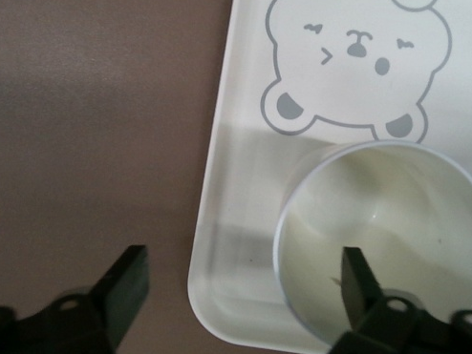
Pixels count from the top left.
Going 3 cm along the direction the fingers point: short of the tray at column 246, row 41 still? True or false?
True
Vertically, in the tool's frame, how far is it from the tool tip's line to the tray at column 246, row 41? Answer in centimeters. Tell me briefly.
Estimate: 11 cm up.
